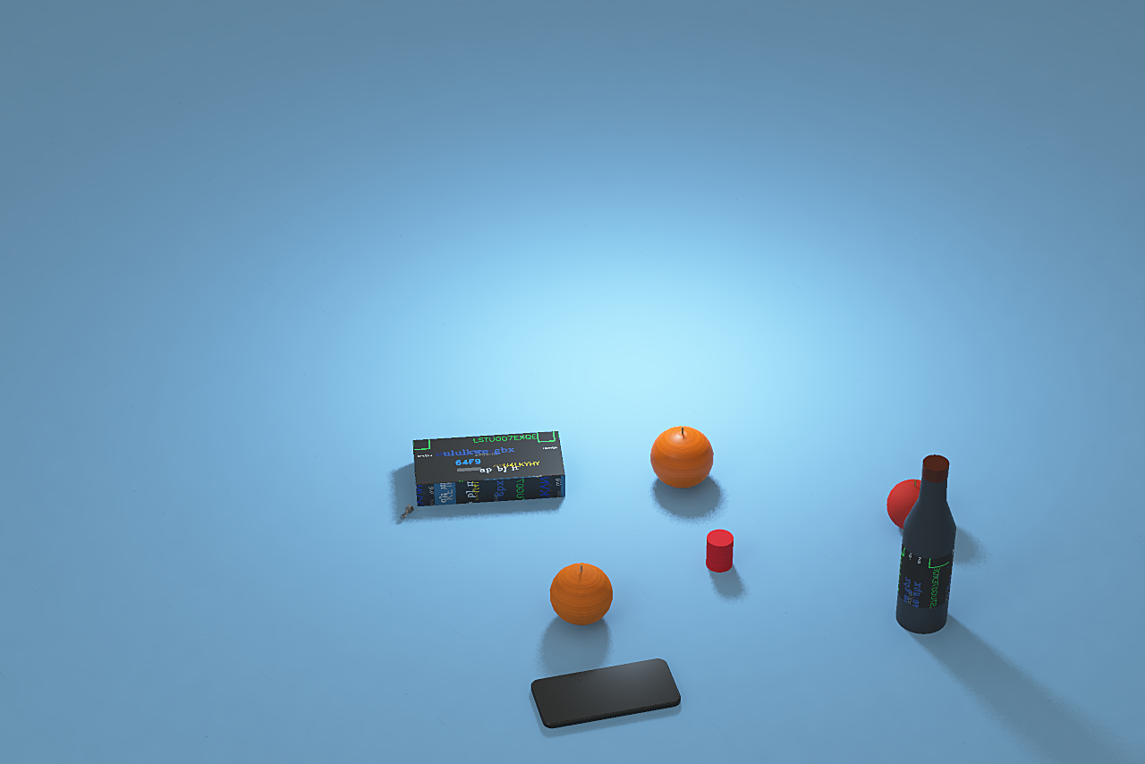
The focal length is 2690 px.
<question>The box at pixel [488, 469] is how far from the camera?</question>
<answer>3.34 metres</answer>
<question>please estimate depth for the phone at pixel [605, 693]</question>
<answer>3.05 metres</answer>
<question>Is the spot at pixel [657, 669] nearer the camera than the spot at pixel [932, 127], or is it the reverse?</question>
<answer>The spot at pixel [657, 669]</answer>
<question>Checking: how far is the bottle at pixel [927, 554] from my camera right now?</question>
<answer>3.07 metres</answer>
<question>I'm wondering how far the cylinder at pixel [719, 550] is from the bottle at pixel [927, 554].</question>
<answer>0.27 metres</answer>
<question>How far apart, point to point, are the box at pixel [488, 469] and the phone at pixel [605, 693]?</question>
<answer>0.40 metres</answer>
<question>dist the spot at pixel [539, 451] to the spot at pixel [703, 471]?</question>
<answer>0.21 metres</answer>
<question>how far is the spot at pixel [187, 255] from the spot at pixel [609, 703] in real life</question>
<answer>1.10 metres</answer>
